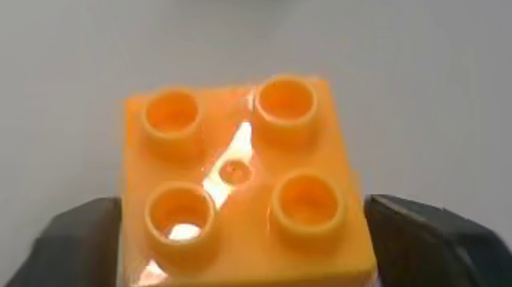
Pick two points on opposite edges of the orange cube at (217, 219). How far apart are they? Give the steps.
Real span ≈ 3.3 cm
Opposite edges: (123, 225), (361, 210)
Span in the image = √((361 - 123)² + (225 - 210)²) = 238 px
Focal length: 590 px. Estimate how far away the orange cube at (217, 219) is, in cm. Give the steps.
Depth = focal length · real span / span in the image = 590 · 3.3 / 238 = 8.2 cm
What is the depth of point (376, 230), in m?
0.098
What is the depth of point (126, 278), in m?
0.080
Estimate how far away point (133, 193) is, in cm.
8.7
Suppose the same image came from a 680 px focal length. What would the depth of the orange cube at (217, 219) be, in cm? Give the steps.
Depth = focal length · real span / span in the image = 680 · 3.3 / 238 = 9.4 cm
